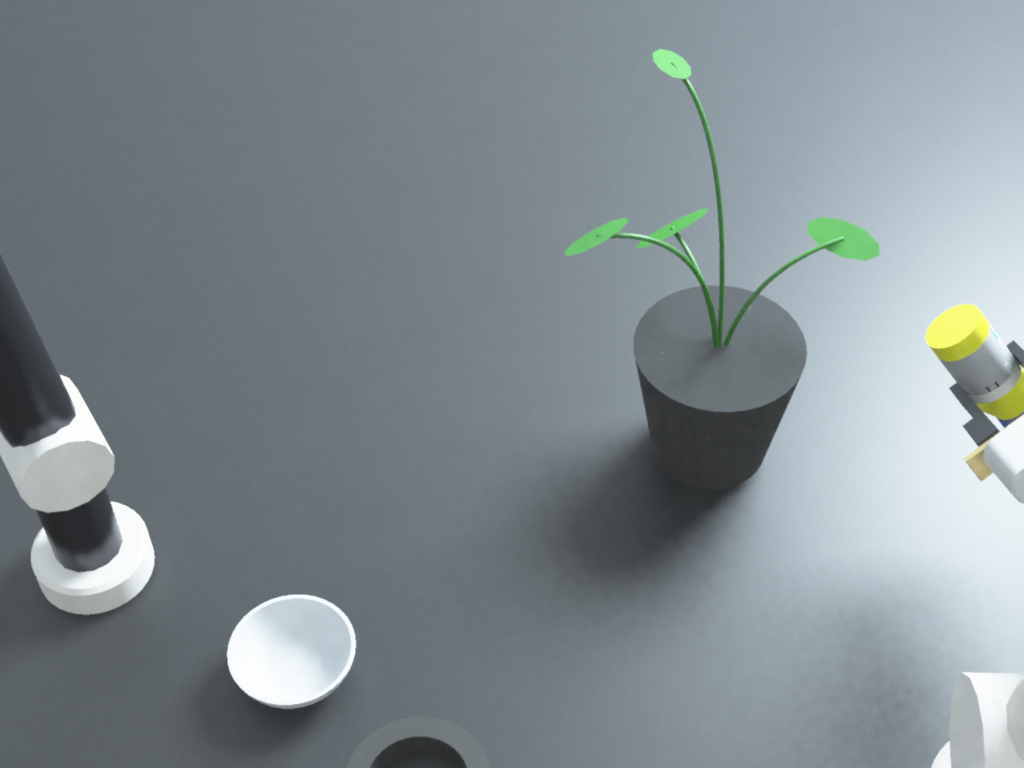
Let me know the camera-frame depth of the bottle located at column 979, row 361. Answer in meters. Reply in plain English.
Roughly 1.20 m from the viewpoint.

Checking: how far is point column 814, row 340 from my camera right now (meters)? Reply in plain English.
It's roughly 1.48 m from the lens.

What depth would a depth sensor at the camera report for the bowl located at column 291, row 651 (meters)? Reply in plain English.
Roughly 1.26 m from the viewpoint.

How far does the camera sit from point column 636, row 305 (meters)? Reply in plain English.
About 1.51 m.

